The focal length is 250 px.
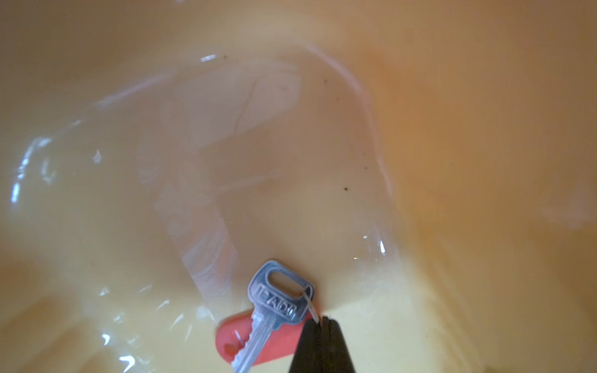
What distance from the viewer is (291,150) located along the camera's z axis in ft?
0.28

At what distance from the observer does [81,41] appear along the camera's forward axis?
0.09 meters

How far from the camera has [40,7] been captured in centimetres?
8.4

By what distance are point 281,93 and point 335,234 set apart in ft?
0.16

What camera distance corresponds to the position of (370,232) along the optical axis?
0.09 meters

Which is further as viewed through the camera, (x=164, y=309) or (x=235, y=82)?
(x=164, y=309)

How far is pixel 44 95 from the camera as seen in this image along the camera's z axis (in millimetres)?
92

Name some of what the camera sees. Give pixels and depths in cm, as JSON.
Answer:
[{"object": "red tag", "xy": [283, 341], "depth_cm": 10.9}, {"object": "silver key", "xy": [268, 313], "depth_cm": 10.6}]

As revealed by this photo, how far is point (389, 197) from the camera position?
8.5 centimetres

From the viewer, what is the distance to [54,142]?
0.314 feet

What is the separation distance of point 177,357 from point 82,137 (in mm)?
98

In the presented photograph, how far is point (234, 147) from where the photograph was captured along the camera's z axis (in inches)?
3.44

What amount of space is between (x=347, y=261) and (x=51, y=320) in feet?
0.40

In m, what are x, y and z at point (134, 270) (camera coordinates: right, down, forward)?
(-0.067, 0.032, 0.109)

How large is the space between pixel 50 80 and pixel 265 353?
0.405 feet

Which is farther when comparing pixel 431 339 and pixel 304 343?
pixel 431 339

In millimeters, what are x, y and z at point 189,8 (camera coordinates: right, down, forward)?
(-32, -49, 79)
